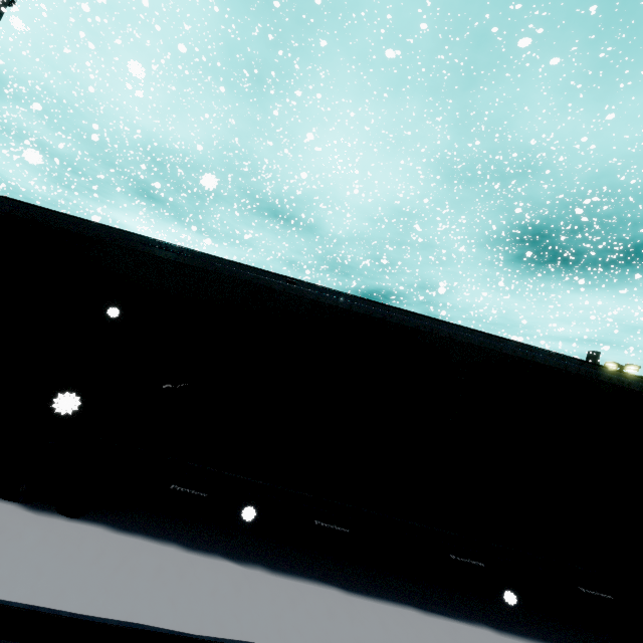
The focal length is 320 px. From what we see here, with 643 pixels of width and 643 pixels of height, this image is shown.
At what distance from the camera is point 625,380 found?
4672 millimetres

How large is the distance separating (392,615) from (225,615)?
2.00 m

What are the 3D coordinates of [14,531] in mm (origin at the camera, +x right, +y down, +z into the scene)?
(-3308, 2268, 3465)

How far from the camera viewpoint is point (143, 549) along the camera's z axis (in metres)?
3.76

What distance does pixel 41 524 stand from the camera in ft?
12.1

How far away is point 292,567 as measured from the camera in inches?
165

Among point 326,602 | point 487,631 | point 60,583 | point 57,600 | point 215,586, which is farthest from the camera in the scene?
point 487,631

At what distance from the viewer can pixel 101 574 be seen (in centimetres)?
324

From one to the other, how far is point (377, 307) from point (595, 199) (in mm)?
11569

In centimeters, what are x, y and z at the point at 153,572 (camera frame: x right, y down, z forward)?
(-180, 268, 344)

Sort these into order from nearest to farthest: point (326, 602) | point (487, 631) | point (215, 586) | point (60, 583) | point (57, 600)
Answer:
point (57, 600) → point (60, 583) → point (215, 586) → point (326, 602) → point (487, 631)

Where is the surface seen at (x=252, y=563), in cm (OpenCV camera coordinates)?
(-87, 304, 405)

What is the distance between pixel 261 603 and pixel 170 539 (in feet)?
4.75

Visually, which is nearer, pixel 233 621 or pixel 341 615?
pixel 233 621

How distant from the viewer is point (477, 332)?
4.69 m

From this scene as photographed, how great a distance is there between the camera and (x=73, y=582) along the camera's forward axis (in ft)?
9.98

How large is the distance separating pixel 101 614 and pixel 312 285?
399 cm

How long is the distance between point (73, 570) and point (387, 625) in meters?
3.37

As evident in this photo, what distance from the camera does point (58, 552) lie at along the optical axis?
133 inches

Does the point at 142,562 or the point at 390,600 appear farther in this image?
the point at 390,600

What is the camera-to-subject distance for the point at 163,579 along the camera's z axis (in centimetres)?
339

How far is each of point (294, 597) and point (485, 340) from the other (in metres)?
4.03

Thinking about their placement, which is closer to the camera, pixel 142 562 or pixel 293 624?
pixel 293 624
